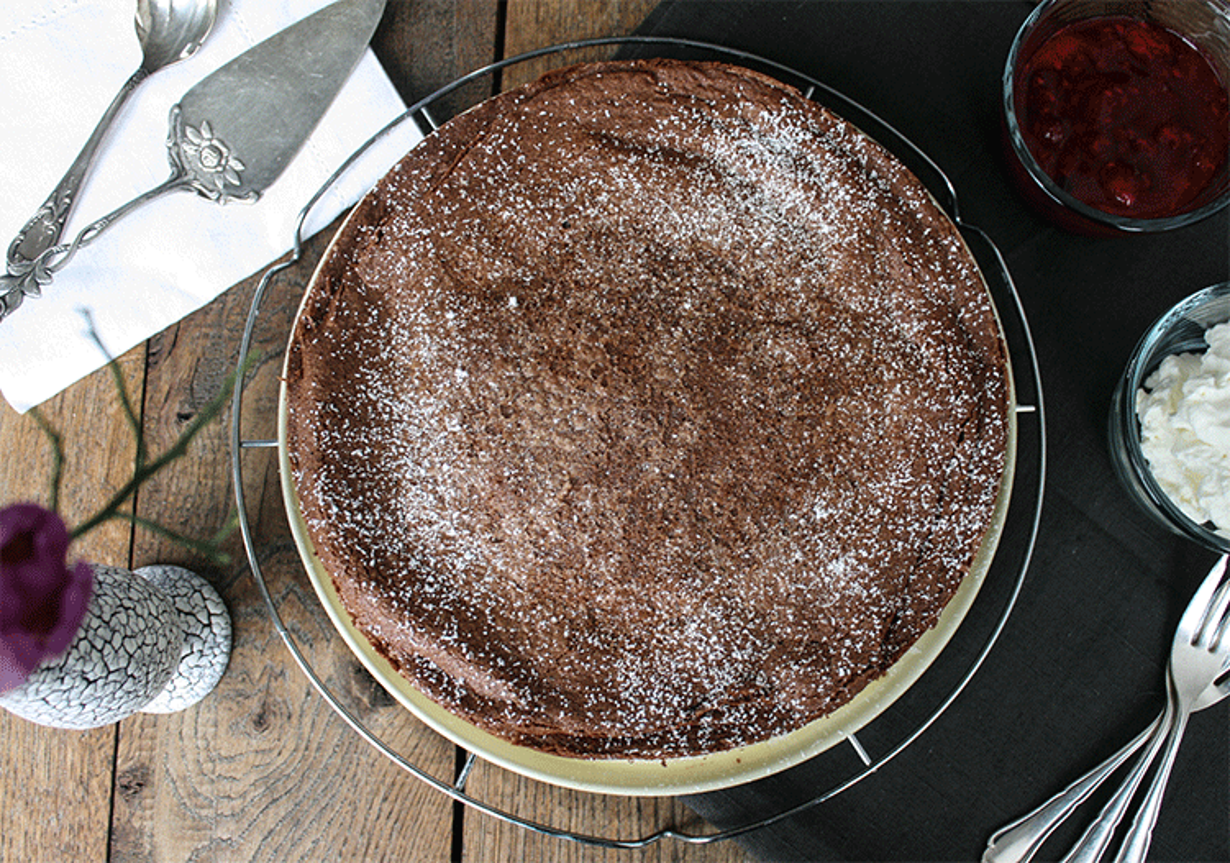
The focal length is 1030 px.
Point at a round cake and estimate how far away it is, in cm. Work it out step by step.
Pixel: (648, 410)
Endpoints: (294, 479), (1002, 347)
Apparent size = √((1002 - 294)² + (479 - 347)²) = 720 px
Actual size ≈ 24.9 cm
Distance from the camera = focal length × actual size / apparent size = 1030 × 24.9 / 720 = 35.6 cm
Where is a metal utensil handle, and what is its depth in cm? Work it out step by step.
Pixel: (64, 192)
Endpoints: (13, 274), (141, 69)
Apparent size = √((141 - 13)² + (274 - 69)²) = 242 px
Actual size ≈ 8.9 cm
Distance from the camera = focal length × actual size / apparent size = 1030 × 8.9 / 242 = 37.9 cm
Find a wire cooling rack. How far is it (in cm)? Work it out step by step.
Pixel: (979, 614)
Endpoints: (258, 286), (1019, 581)
Apparent size = √((1019 - 258)² + (581 - 286)²) = 816 px
Actual size ≈ 30.3 cm
Distance from the camera = focal length × actual size / apparent size = 1030 × 30.3 / 816 = 38.2 cm
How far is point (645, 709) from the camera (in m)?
0.351
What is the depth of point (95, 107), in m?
0.390
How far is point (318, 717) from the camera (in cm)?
39.5
